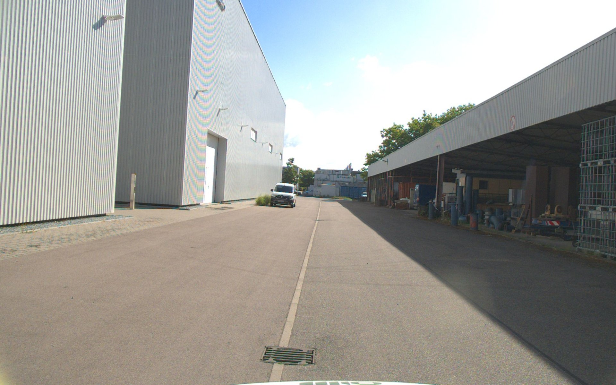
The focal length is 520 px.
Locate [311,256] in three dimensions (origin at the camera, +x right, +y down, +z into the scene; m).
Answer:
(-0.04, 1.53, 12.35)

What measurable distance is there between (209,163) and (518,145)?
2141 cm

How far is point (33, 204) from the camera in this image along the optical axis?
496 inches

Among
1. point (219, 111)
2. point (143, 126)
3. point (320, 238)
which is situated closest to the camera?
point (320, 238)

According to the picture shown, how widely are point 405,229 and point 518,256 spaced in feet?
28.2

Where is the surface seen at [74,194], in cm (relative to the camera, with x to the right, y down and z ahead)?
(-676, 13, 1466)

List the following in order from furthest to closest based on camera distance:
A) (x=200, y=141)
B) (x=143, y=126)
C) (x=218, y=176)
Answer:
(x=218, y=176), (x=200, y=141), (x=143, y=126)

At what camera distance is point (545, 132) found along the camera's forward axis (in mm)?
29674

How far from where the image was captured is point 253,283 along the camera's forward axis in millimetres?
8445

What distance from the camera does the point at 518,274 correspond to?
10.3m

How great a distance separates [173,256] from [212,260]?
0.80 m

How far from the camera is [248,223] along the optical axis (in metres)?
20.6

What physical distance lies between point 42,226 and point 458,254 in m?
10.6

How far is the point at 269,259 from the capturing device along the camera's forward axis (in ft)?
36.7

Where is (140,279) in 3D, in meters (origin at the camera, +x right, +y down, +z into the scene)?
(-2.62, 1.31, 7.88)

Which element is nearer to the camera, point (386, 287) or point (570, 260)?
point (386, 287)

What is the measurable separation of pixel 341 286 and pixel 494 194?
2792 centimetres

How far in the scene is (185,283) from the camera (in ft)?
25.7

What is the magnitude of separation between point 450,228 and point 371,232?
541 centimetres

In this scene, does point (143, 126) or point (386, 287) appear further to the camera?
point (143, 126)

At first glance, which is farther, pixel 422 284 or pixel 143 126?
pixel 143 126

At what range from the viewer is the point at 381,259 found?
468 inches

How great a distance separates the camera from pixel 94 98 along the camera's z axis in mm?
15609
